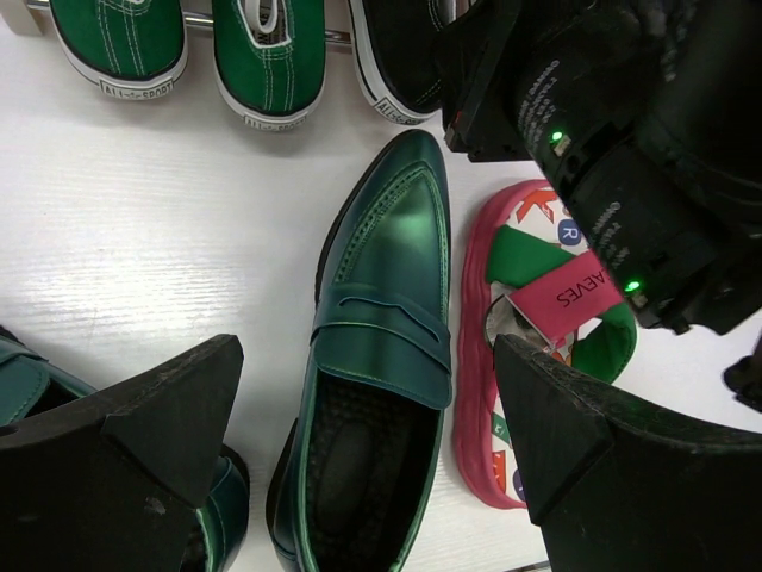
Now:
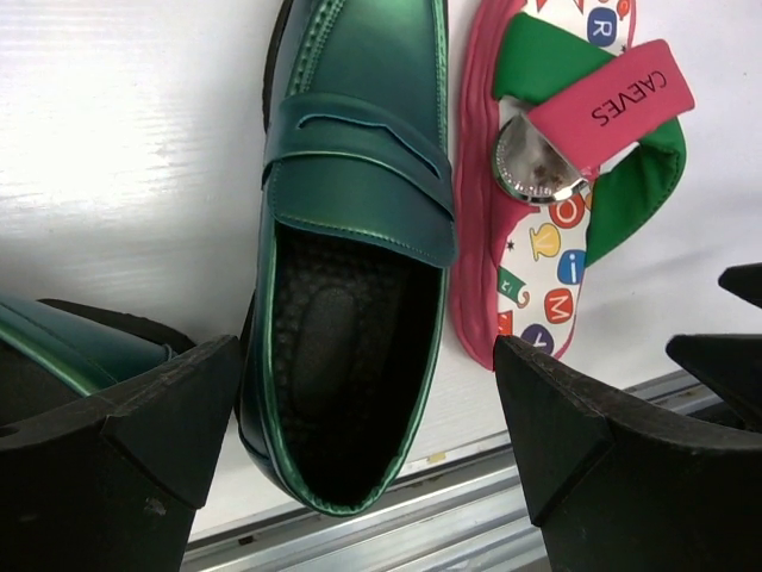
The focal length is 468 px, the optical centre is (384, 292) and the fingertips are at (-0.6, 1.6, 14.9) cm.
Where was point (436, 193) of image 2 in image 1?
[436, 354]
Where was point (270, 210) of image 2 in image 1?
[315, 360]
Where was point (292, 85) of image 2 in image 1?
[337, 275]
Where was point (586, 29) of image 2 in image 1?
[557, 233]
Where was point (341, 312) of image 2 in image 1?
[360, 443]
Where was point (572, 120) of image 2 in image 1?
[542, 302]
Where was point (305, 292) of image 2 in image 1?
[334, 424]
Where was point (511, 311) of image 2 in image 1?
[504, 450]
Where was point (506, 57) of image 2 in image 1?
[494, 254]
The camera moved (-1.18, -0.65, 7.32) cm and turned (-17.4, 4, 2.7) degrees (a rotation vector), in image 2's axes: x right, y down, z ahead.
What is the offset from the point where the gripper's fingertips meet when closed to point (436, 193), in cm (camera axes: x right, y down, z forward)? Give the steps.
Match in image 1: (436, 354)
Lens distortion: small
Corrected for the turn = (436, 354) rotated by (17.4, -4, -2.7) degrees = (403, 209)
Shift in x = 403 - 436 = -33 px
Pixels from centre = 403 - 384 = 19 px
Depth = (focal length · move right - pixels from centre · move ahead) / shift = (468 · (-1.18) - 19 · 7.32) / (-33) = (-552.24 - 139.08) / (-33) = -691.32 / (-33) = 20.9 cm
Right of the camera = (x - centre x) · depth / focal length = (436 - 384) · 20.9 / 468 = 2.3 cm
Down from the camera = (y - centre y) · depth / focal length = (193 - 292) · 20.9 / 468 = -4.4 cm
From the fingertips = (right, down, depth) - fingertips = (2.3, -4.4, 20.9) - (-0.6, 1.6, 14.9) = (2.9, -6.0, 6.0) cm
If I closed now, would that point be between the fingertips? no
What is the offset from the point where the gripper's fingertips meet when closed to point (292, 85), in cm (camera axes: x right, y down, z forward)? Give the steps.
Match in image 1: (337, 275)
Lens distortion: small
Corrected for the turn = (337, 275) rotated by (17.4, -4, -2.7) degrees = (295, 129)
Shift in y = 129 - 85 = 44 px
Pixels from centre = 129 - 292 = -163 px
Depth = (focal length · move down - pixels from centre · move ahead) / shift = (468 · (-0.65) - (-163) · 7.32) / 44 = (-304.2 - (-1193.16)) / 44 = 888.96 / 44 = 20.2 cm
Right of the camera = (x - centre x) · depth / focal length = (292 - 384) · 20.2 / 468 = -4.0 cm
Down from the camera = (y - centre y) · depth / focal length = (85 - 292) · 20.2 / 468 = -8.9 cm
From the fingertips = (right, down, depth) - fingertips = (-4.0, -8.9, 20.2) - (-0.6, 1.6, 14.9) = (-3.4, -10.5, 5.3) cm
If I closed now, would that point be between the fingertips? no
